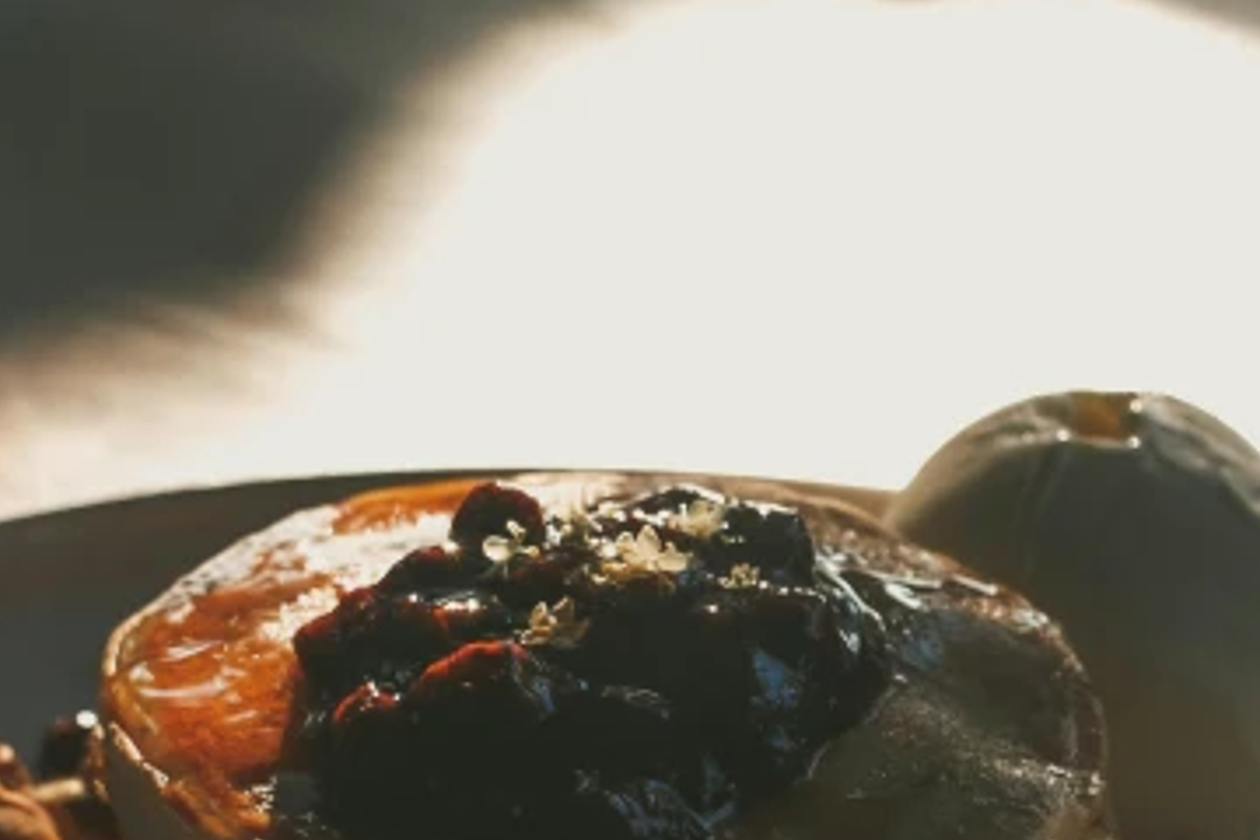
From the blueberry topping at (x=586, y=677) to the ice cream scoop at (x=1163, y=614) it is 3.9 inches.
